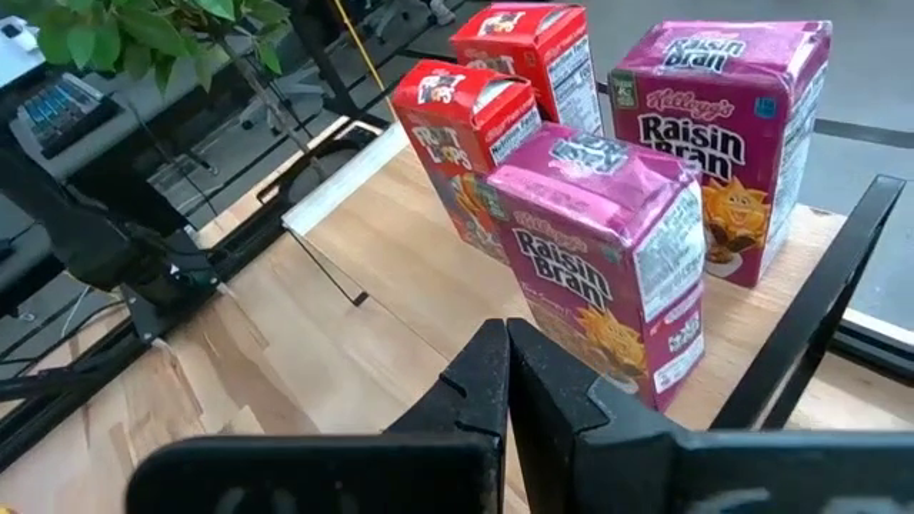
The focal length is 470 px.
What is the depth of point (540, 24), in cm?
24.9
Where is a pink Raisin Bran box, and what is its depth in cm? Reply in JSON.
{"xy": [594, 199], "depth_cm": 15.0}
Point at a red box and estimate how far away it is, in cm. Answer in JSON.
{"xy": [524, 40], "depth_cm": 24.8}
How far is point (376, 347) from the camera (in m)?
0.50
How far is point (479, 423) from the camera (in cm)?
6.0
